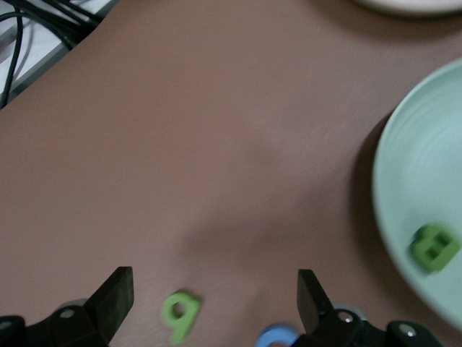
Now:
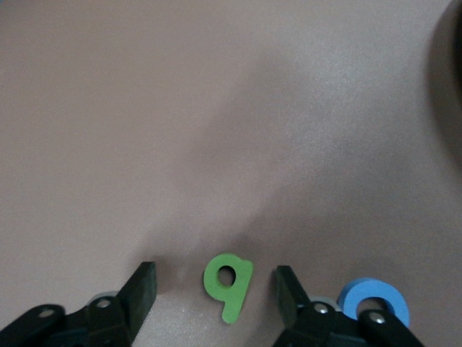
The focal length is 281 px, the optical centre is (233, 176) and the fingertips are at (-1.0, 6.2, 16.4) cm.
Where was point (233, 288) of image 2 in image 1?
[181, 321]
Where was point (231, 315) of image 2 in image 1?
[177, 340]
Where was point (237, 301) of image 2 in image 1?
[182, 331]
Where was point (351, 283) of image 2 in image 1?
[266, 329]
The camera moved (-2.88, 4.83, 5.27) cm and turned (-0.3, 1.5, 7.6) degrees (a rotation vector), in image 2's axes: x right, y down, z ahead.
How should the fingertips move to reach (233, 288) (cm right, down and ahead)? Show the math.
Match in image 1: (181, 321)
Lens distortion: small
Without the rotation = (181, 321) rotated by (0.3, -1.5, -7.6) degrees = (193, 326)
Disparity in x = 193 − 233 = -40 px
Pixels from centre = 193 − 233 = -40 px
Depth = (focal length × move right − pixels from centre × move ahead) / disparity = (281 × (-2.88) − (-40) × 5.27) / (-40) = (-809.28 − (-210.8)) / (-40) = -598.48 / (-40) = 15.0 cm
Right of the camera = (x − centre x) × depth / focal length = (233 − 233) × 15.0 / 281 = 0.0 cm
Down from the camera = (y − centre y) × depth / focal length = (288 − 176) × 15.0 / 281 = 6.0 cm
Offset = (right, down, depth) − fingertips = (0.0, 6.0, 15.0) − (-1.0, 6.2, 16.4) = (1.0, -0.2, -1.4) cm
Between the fingers? yes
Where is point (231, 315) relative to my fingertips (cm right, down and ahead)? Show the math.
Match in image 1: (177, 340)
Lens distortion: small
Without the rotation = (177, 340) rotated by (0.3, -1.5, -7.6) degrees = (192, 345)
Disparity in x = 192 − 231 = -39 px
Pixels from centre = 192 − 233 = -41 px
Depth = (focal length × move right − pixels from centre × move ahead) / disparity = (281 × (-2.88) − (-41) × 5.27) / (-39) = (-809.28 − (-216.07)) / (-39) = -593.21 / (-39) = 15.2 cm
Right of the camera = (x − centre x) × depth / focal length = (231 − 233) × 15.2 / 281 = -0.1 cm
Down from the camera = (y − centre y) × depth / focal length = (315 − 176) × 15.2 / 281 = 7.5 cm
Offset = (right, down, depth) − fingertips = (-0.1, 7.5, 15.2) − (-1.0, 6.2, 16.4) = (0.9, 1.3, -1.2) cm
Between the fingers? maybe
